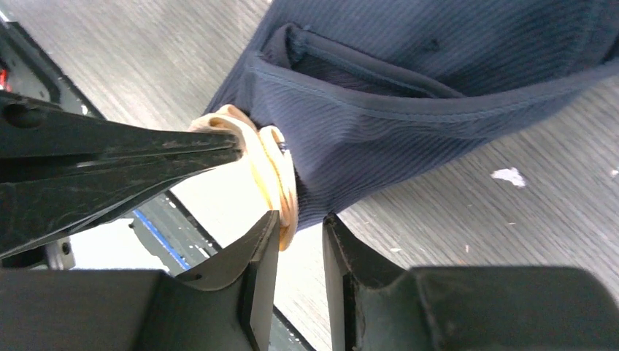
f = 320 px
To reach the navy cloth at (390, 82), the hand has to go right.
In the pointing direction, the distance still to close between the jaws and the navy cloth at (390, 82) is 1.3 cm.
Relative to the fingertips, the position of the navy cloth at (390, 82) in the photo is higher.
